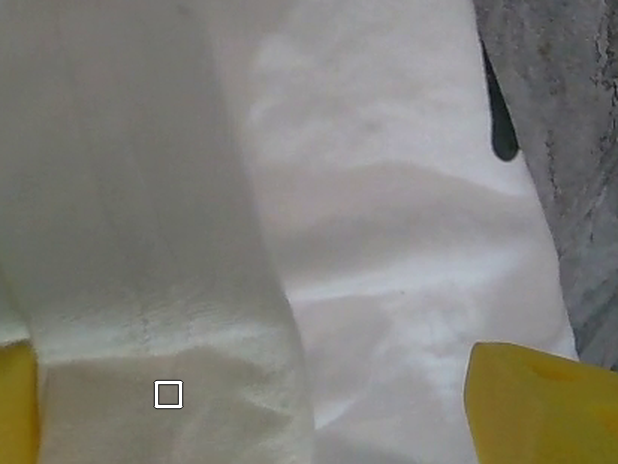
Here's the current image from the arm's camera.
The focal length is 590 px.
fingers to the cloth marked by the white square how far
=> 0.019 metres
